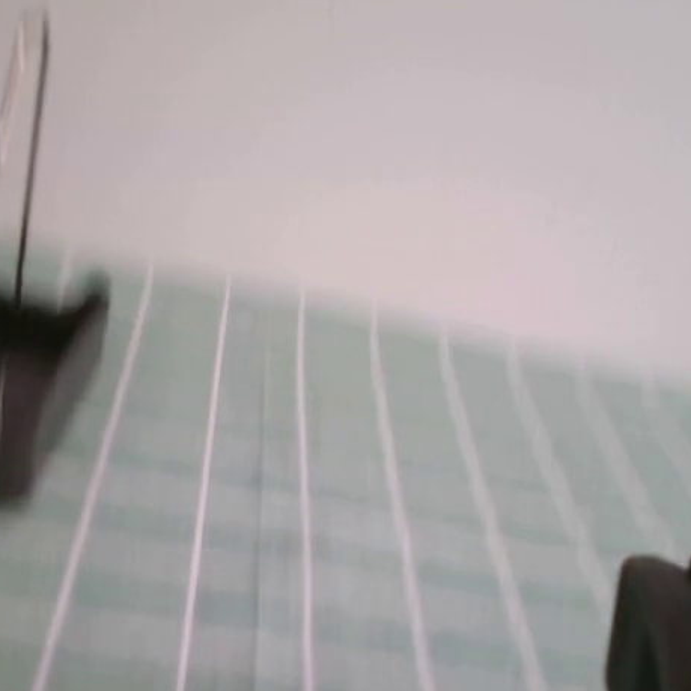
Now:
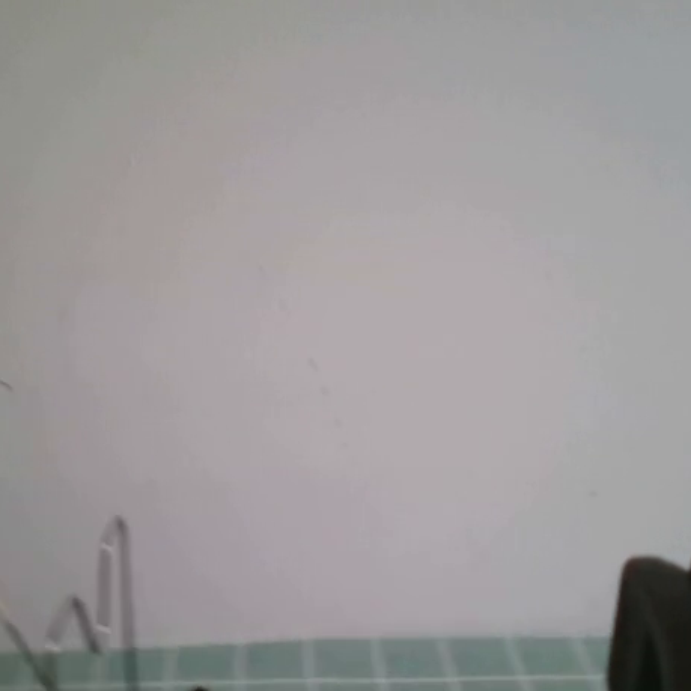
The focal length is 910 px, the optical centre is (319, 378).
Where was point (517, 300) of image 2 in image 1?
out of view
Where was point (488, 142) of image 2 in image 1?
out of view
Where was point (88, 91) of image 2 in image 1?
out of view
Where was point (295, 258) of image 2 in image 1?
out of view
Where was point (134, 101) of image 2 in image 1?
out of view
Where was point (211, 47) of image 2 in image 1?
out of view
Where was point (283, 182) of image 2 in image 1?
out of view
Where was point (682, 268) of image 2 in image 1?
out of view
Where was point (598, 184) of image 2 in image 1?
out of view
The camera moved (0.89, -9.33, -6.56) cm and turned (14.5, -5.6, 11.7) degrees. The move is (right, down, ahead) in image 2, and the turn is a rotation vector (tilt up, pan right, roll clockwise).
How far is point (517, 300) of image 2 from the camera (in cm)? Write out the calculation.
Same point in image 1: out of view, so can't triangulate
Depth by eye ≈ 51.6 cm
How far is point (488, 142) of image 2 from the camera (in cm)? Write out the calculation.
Same point in image 1: out of view, so can't triangulate
Depth by eye ≈ 48.3 cm
